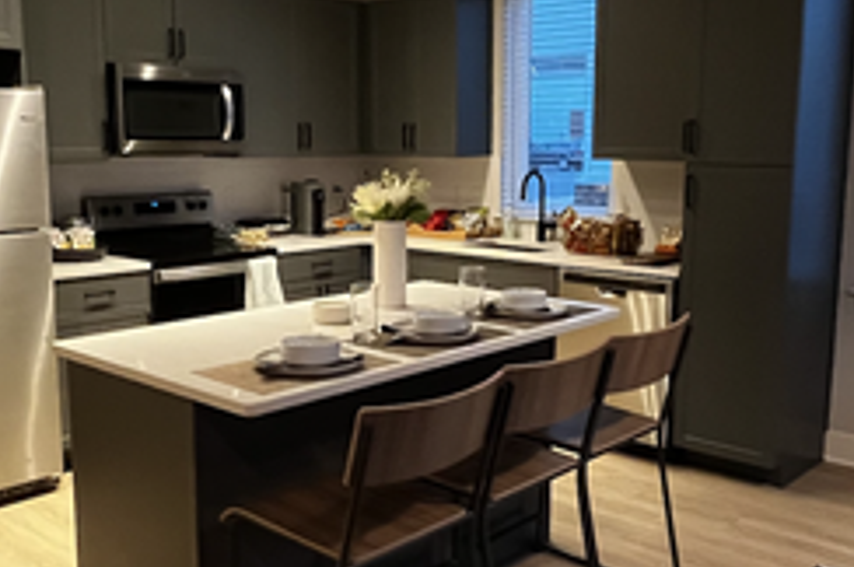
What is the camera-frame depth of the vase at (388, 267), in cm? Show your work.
Edge pixels: (389, 220), (391, 313)
Actual size across the view ≈ 27.2 cm
Size in pixels = √((391 − 389)² + (313 − 220)²) = 93 px
Focal length ≈ 1030 px
Distance from the camera = focal length × actual size ÷ size in pixels = 1030 × 27.2 ÷ 93 = 301.2 cm
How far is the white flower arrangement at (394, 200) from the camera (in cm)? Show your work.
Edge pixels: (350, 196), (427, 196)
Actual size across the view ≈ 22.0 cm
Size in pixels = 427 − 350 = 77 px
Distance from the camera = focal length × actual size ÷ size in pixels = 1030 × 22.0 ÷ 77 = 294.3 cm
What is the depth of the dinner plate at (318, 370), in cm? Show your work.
Edge pixels: (254, 368), (366, 358)
Actual size across the view ≈ 27.6 cm
Size in pixels = √((366 − 254)² + (368 − 358)²) = 112 px
Distance from the camera = focal length × actual size ÷ size in pixels = 1030 × 27.6 ÷ 112 = 253.8 cm
